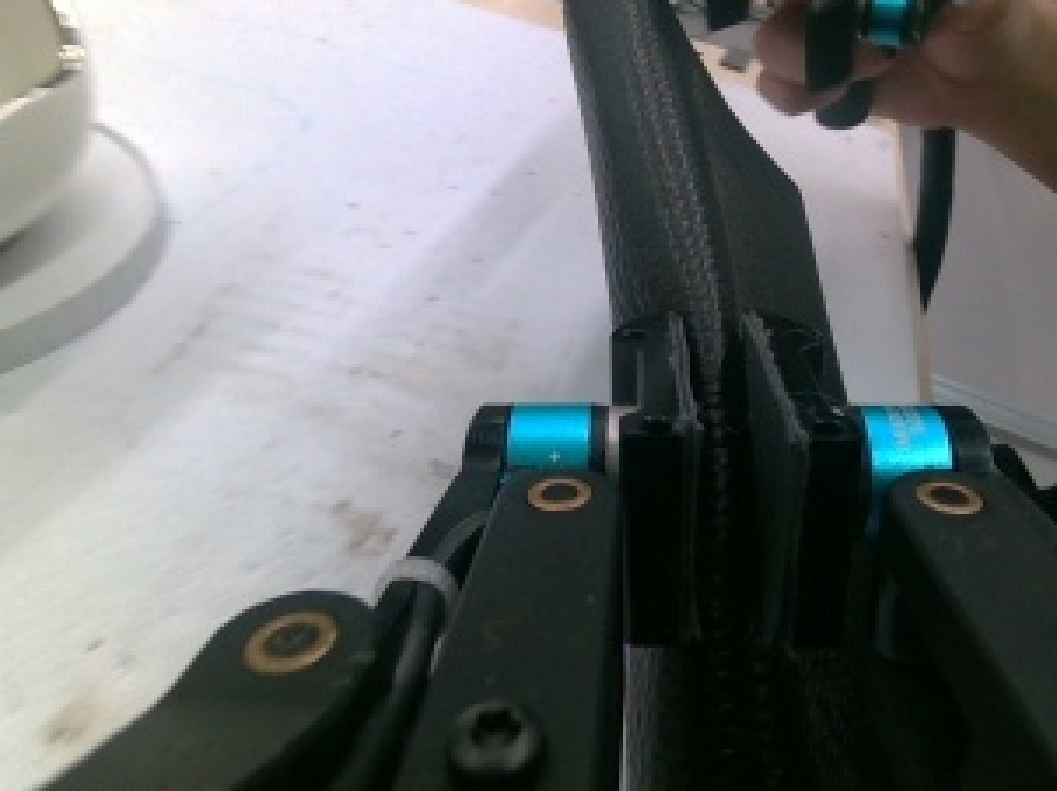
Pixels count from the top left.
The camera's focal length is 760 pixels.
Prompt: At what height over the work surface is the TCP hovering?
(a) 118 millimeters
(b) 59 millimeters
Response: a

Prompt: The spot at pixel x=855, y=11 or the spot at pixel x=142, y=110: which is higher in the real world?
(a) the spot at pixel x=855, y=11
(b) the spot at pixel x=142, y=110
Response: a

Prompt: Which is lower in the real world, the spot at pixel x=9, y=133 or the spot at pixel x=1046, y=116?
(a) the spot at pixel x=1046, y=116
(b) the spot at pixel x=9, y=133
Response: b

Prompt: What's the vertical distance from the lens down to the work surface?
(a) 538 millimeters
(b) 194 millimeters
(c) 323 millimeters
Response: b

